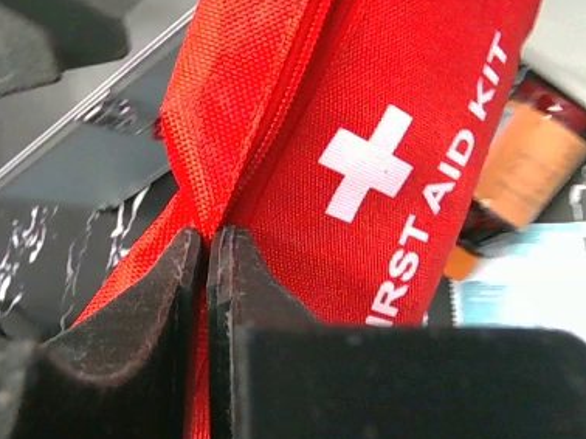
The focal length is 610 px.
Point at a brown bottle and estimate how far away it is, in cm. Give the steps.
Pixel: (546, 137)
Endpoints: (454, 278), (566, 98)
Apparent size = sqrt((566 - 454)**2 + (278 - 98)**2) = 212 px
Physical size ~ 9.9 cm
Distance = focal length * physical size / apparent size = 610 * 9.9 / 212 = 28.5 cm
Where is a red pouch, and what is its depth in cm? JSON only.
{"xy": [343, 76], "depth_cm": 14.8}
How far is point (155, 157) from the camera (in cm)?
43.3
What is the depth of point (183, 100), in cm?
13.5
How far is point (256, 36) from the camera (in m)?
0.132
